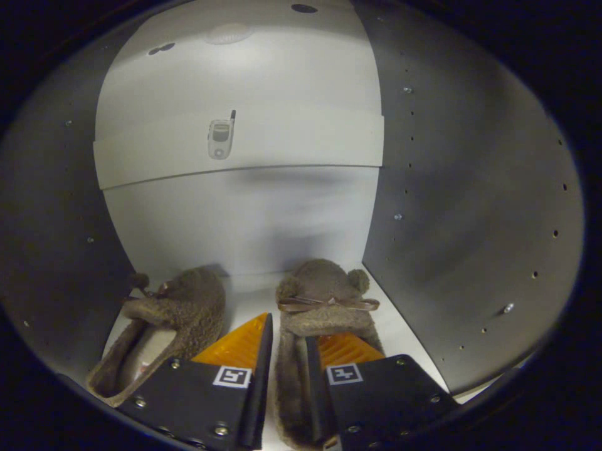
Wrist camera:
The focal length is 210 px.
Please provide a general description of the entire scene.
A pair of fuzzy brown slippers rests on a white surface between dark grey side panels with small holes. Behind them are white panels, one of which bears a picture of a mobile phone. A black gripper with orange parts and square black-and-white markers reaches in from the bottom of the view.
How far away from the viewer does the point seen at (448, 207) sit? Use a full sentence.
In this image, the depth of the point seen at (448, 207) is roughly 13.1 centimeters.
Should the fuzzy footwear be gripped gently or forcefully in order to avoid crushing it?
Gently
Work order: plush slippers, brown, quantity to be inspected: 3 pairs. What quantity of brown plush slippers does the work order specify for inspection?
3 pairs
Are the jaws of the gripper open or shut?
The jaws of the gripper are open.
